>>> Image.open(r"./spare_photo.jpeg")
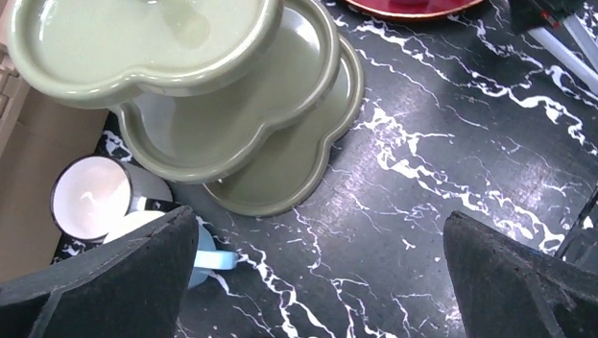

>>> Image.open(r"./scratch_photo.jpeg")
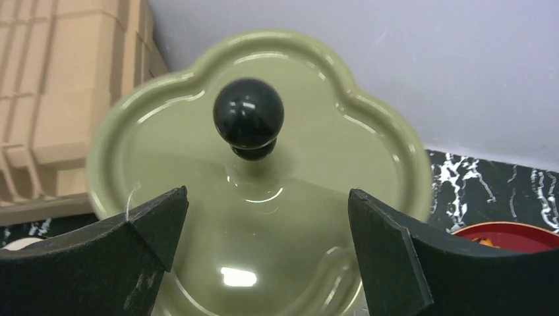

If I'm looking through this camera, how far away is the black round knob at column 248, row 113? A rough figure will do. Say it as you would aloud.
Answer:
one hundred thirteen millimetres
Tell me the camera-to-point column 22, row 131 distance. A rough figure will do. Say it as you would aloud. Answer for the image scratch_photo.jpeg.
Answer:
two hundred twenty-seven millimetres
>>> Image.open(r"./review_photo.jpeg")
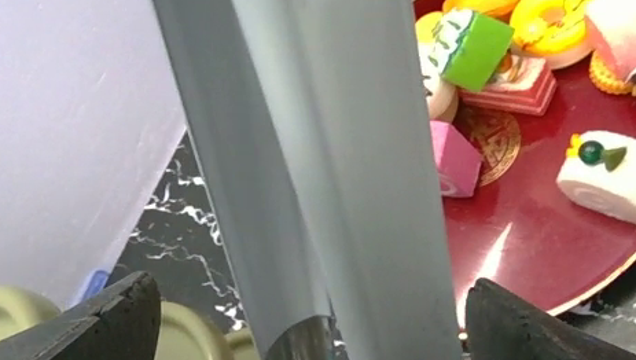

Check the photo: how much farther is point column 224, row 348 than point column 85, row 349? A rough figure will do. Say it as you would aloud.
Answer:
two hundred thirty-two millimetres
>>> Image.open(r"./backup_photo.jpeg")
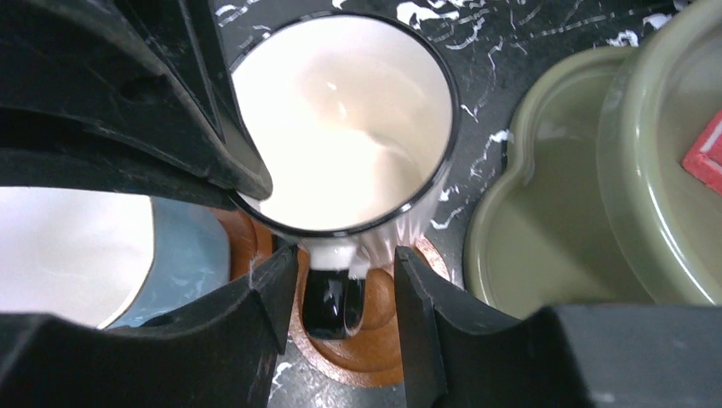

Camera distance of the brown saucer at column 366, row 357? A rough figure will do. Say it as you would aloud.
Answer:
two hundred thirty-two millimetres
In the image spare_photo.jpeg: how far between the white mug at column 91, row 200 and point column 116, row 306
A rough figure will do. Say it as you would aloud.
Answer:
three hundred sixty-nine millimetres
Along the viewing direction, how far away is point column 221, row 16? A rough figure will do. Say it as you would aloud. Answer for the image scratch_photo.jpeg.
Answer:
three hundred thirty-seven millimetres
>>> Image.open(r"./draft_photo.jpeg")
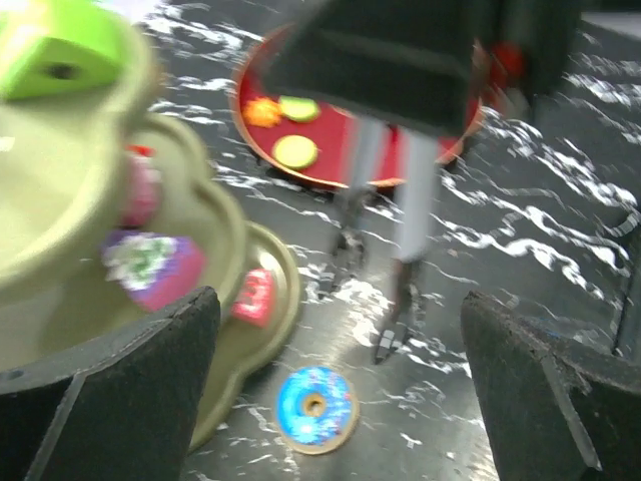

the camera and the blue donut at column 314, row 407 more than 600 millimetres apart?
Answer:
no
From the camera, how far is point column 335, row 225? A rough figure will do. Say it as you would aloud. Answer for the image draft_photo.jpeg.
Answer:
four hundred sixty-two millimetres
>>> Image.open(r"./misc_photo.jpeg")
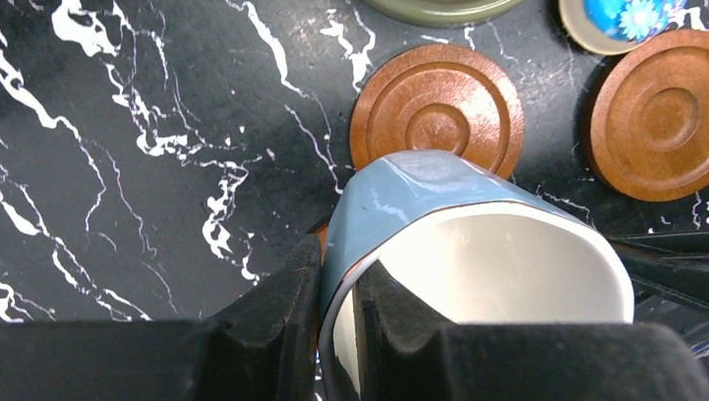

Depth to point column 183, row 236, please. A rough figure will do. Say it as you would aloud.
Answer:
two hundred eighty millimetres
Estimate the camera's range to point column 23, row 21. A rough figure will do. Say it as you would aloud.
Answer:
two hundred thirty-six millimetres
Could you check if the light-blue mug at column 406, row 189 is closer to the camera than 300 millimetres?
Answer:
yes
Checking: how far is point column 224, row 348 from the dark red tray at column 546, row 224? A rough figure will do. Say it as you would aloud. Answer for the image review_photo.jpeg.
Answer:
two hundred twenty-three millimetres
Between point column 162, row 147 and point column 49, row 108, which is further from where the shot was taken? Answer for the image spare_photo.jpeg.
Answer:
point column 49, row 108
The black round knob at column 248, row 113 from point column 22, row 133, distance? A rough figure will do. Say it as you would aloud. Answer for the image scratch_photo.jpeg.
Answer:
two hundred twenty-four millimetres
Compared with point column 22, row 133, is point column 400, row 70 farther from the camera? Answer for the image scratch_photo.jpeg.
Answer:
yes
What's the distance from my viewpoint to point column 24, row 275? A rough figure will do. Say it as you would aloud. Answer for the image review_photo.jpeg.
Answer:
six hundred twelve millimetres
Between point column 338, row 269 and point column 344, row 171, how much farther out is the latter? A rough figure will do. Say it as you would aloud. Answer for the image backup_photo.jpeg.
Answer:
forty-three millimetres
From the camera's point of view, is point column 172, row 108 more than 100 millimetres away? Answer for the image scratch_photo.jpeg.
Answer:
yes
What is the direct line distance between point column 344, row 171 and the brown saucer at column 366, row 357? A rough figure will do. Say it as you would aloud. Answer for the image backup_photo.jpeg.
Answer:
one hundred twenty-nine millimetres
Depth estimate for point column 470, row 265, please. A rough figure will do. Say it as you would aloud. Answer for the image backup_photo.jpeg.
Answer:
two hundred forty millimetres
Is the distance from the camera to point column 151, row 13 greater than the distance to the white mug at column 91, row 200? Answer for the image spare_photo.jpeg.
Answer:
no
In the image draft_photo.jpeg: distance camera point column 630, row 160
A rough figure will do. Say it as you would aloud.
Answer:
four hundred sixty-nine millimetres
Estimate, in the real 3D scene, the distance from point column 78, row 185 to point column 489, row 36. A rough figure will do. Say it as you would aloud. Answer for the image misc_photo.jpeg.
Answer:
two hundred seventy-five millimetres
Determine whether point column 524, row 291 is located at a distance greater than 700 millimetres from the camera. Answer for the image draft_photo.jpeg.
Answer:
no
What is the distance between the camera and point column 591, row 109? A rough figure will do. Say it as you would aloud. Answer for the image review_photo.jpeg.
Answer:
four hundred eleven millimetres
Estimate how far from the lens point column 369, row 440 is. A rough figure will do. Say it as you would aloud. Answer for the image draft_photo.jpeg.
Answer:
three hundred sixty-two millimetres
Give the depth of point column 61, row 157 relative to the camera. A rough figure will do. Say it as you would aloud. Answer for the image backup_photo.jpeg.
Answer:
seventy-five millimetres
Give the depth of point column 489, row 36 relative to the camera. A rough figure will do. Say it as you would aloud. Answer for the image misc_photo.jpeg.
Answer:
two hundred sixty-two millimetres
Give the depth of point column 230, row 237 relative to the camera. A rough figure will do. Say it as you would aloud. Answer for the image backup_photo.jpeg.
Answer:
two hundred fifty-three millimetres
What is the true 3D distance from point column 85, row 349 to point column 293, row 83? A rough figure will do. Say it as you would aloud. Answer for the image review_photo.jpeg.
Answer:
sixty-one millimetres
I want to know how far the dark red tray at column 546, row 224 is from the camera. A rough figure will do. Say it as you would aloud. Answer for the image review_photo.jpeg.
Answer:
three hundred ninety-two millimetres
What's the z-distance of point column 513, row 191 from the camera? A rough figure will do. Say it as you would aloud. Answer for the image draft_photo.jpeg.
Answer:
four hundred sixty-two millimetres
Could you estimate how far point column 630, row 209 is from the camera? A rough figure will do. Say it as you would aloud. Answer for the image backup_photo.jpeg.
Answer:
one hundred fourteen millimetres
